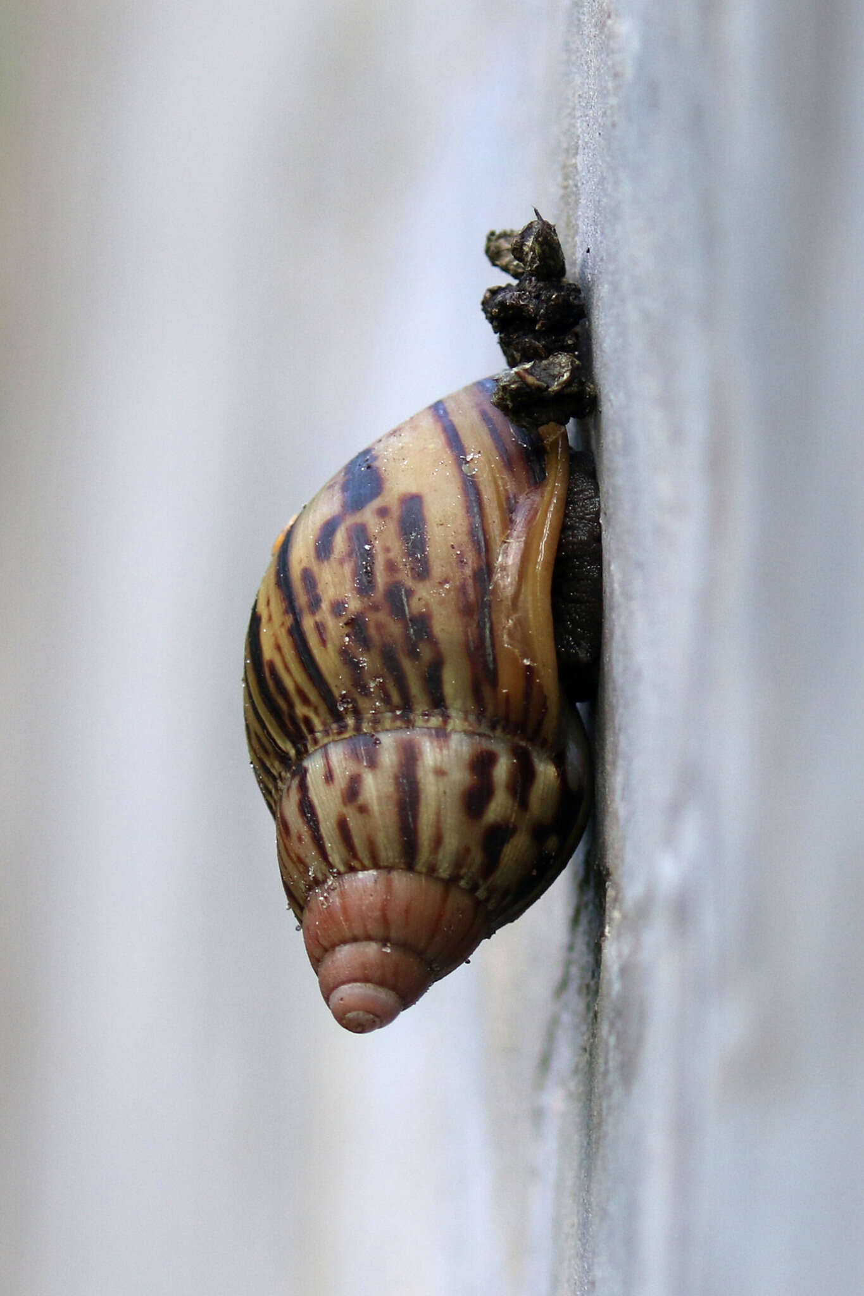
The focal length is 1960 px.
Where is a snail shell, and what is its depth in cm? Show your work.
Location: (416, 701)
Edge pixels: (385, 1022), (452, 395)
Apparent span = sqrt((452 - 385)^2 + (1022 - 395)^2) = 631 px
True span ≈ 5.7 cm
Depth = focal length * true span / apparent span = 1960 * 5.7 / 631 = 17.7 cm
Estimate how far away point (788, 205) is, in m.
0.15
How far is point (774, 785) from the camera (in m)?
0.15
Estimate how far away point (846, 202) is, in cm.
14.7
